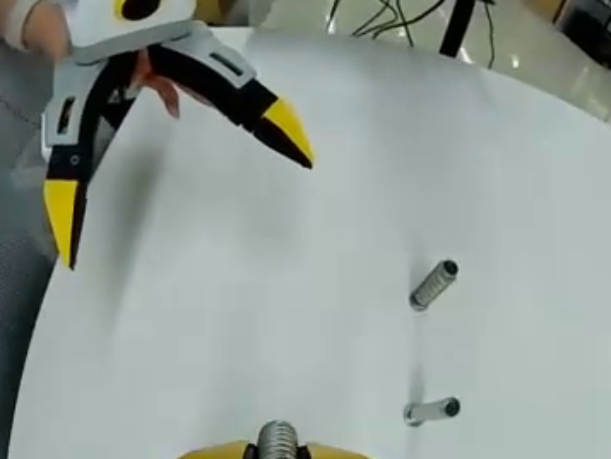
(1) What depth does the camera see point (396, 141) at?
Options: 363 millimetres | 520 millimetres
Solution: 363 millimetres
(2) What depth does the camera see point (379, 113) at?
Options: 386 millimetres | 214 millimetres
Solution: 386 millimetres
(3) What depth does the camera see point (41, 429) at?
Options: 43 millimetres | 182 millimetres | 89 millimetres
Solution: 182 millimetres
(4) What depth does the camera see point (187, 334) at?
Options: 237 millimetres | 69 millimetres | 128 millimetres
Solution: 237 millimetres
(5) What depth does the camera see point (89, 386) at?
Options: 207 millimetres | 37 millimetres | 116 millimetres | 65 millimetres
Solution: 207 millimetres
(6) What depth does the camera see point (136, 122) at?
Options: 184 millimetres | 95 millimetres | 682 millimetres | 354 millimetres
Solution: 354 millimetres
